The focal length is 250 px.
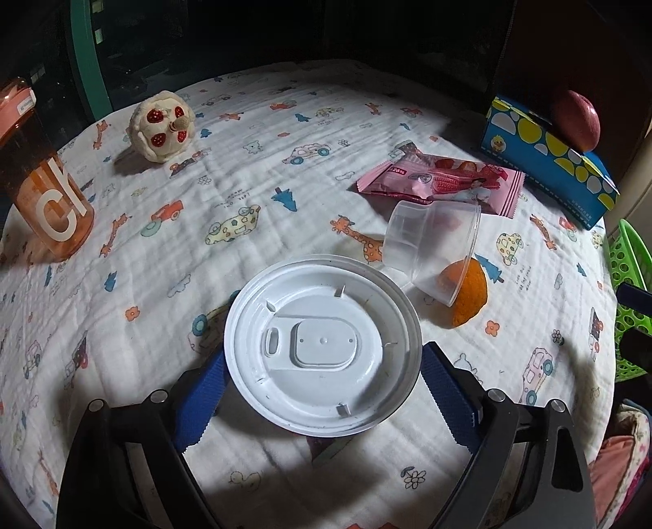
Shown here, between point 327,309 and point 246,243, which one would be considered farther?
point 246,243

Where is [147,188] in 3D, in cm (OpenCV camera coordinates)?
(-19.3, -9.7, 20.9)

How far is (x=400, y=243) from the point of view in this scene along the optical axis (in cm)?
13.6

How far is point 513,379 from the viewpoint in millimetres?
124

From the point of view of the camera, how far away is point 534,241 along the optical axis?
0.188m

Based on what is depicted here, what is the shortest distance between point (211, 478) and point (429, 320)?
162 mm

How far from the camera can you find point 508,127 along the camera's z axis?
21.0 cm

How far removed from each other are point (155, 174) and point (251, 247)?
180mm

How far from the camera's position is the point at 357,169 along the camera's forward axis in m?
0.222

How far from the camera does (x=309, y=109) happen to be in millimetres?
301

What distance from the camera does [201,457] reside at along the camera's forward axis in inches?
3.88

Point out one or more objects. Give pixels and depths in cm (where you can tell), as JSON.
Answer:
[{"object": "pink wrapper", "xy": [440, 183], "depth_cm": 17.3}, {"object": "orange peel", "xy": [469, 297], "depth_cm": 13.3}, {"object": "clear cup", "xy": [432, 252]}, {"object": "orange bottle", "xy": [41, 195]}, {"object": "white plastic lid", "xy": [322, 366], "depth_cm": 11.4}, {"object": "plush toy", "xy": [163, 126], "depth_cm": 19.1}]

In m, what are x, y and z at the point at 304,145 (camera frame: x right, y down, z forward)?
(-0.022, -0.143, 0.244)

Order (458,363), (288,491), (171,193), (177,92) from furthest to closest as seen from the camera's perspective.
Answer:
1. (177,92)
2. (171,193)
3. (458,363)
4. (288,491)

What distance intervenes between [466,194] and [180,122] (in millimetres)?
265

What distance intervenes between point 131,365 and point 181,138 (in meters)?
0.247

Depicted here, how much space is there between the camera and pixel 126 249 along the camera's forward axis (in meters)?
0.168

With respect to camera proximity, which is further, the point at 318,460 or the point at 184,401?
the point at 318,460
